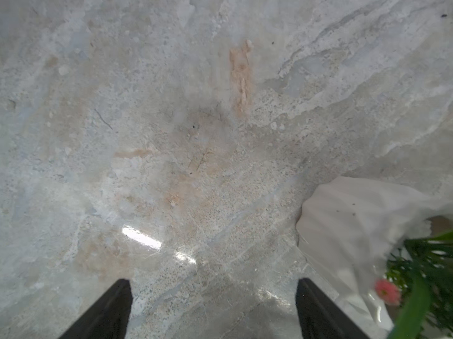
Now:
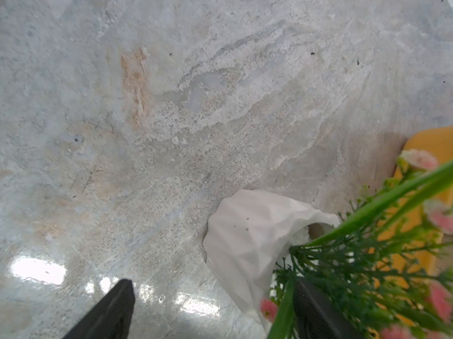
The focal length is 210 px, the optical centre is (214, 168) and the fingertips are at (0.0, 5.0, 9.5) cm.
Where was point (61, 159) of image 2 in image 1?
[182, 142]
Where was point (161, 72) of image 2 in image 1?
[264, 62]
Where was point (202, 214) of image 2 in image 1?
[296, 198]
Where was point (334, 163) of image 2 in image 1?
out of view
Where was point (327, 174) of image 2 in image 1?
out of view
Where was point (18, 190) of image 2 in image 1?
[155, 165]
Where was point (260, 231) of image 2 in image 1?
[371, 217]
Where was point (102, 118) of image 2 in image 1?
[213, 107]
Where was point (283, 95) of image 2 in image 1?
[397, 72]
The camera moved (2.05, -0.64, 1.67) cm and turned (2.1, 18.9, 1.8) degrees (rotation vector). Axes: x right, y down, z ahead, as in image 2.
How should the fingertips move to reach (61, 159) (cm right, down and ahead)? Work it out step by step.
Same point in image 1: (182, 142)
Lens distortion: small
Without the rotation = (182, 142) rotated by (-2.1, -18.9, -1.8) degrees = (104, 150)
Shift in x = 104 - 61 = 43 px
Pixels from centre = 104 - 214 = -110 px
Depth = (focal length × move right - pixels from centre × move ahead) / shift = (210 × 2.05 - (-110) × 1.67) / 43 = (430.5 - (-183.7)) / 43 = 614.2 / 43 = 14.3 cm
Right of the camera = (x - centre x) × depth / focal length = (61 - 214) × 14.3 / 210 = -10.4 cm
Down from the camera = (y - centre y) × depth / focal length = (159 - 168) × 14.3 / 210 = -0.6 cm
From the fingertips = (right, down, depth) - fingertips = (-10.4, -0.6, 14.3) - (0.0, 5.0, 9.5) = (-10.4, -5.6, 4.8) cm
Would closing now pinch that exact spot? no
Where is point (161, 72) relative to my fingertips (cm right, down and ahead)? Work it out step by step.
Same point in image 1: (264, 62)
Lens distortion: small
Without the rotation = (264, 62) rotated by (-2.1, -18.9, -1.8) degrees = (190, 73)
Shift in x = 190 - 161 = 29 px
Pixels from centre = 190 - 214 = -24 px
Depth = (focal length × move right - pixels from centre × move ahead) / shift = (210 × 2.05 - (-24) × 1.67) / 29 = (430.5 - (-40.08)) / 29 = 470.58 / 29 = 16.2 cm
Right of the camera ≈ -4.1 cm
Down from the camera ≈ -6.9 cm
From the fingertips = (right, down, depth) - fingertips = (-4.1, -6.9, 16.2) - (0.0, 5.0, 9.5) = (-4.1, -11.9, 6.7) cm
Would closing now pinch that exact spot? no
